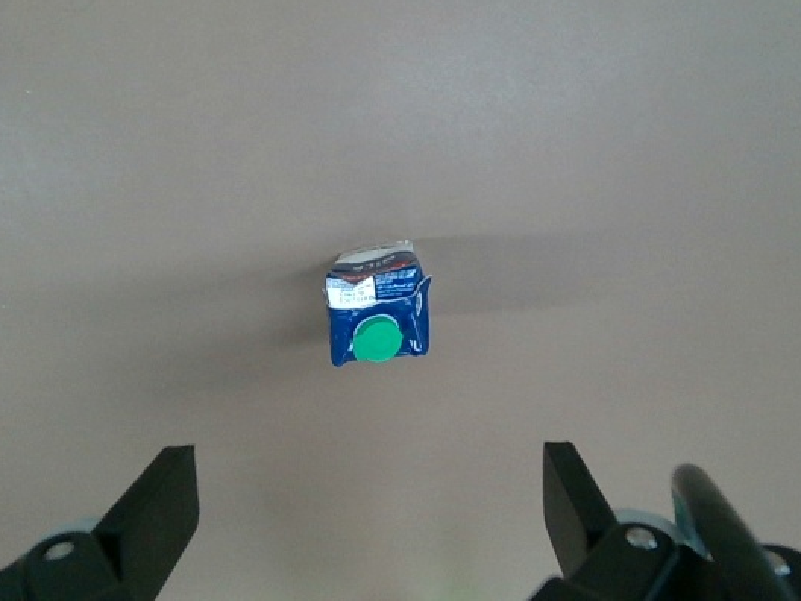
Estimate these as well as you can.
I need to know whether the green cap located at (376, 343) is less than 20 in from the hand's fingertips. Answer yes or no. Yes.
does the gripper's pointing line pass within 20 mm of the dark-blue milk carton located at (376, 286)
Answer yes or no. Yes.
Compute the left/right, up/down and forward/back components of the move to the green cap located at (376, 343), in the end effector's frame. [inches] Left: 0.4 in, then down: 1.6 in, then forward: 9.4 in.
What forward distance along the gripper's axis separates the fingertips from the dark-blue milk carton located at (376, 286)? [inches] Roughly 9.5 in.
